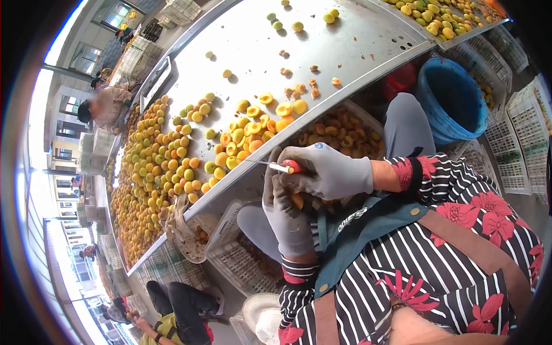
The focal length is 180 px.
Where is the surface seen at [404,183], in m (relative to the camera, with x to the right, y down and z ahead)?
(0.176, 0.012, 0.238)

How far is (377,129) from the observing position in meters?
0.56

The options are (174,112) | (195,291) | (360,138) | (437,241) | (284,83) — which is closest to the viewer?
(437,241)

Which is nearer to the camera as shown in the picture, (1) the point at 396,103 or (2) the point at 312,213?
(1) the point at 396,103

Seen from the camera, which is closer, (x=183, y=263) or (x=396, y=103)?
(x=396, y=103)

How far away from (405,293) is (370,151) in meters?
0.54

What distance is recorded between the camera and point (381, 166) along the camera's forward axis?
249 millimetres

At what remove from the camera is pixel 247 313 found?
0.63 metres

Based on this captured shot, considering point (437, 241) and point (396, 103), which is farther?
point (396, 103)

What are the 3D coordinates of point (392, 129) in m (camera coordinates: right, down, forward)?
(0.238, -0.111, 0.362)

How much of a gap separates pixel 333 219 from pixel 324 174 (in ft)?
1.00

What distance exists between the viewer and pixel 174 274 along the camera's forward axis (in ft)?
2.70

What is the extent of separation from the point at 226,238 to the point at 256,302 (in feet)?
1.19

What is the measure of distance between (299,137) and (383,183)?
0.42 m

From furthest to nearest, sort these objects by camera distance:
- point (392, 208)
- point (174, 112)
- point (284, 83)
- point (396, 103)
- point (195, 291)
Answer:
point (195, 291), point (174, 112), point (284, 83), point (396, 103), point (392, 208)

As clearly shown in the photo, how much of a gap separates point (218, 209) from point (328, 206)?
0.79m

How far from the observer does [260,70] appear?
530 millimetres

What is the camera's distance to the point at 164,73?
786 mm

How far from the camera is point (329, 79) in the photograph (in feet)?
1.49

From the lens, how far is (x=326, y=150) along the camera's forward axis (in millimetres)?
238

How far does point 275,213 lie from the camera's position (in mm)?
263

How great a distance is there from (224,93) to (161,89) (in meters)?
0.57

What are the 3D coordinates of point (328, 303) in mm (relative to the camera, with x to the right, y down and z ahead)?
(49, 171, 190)
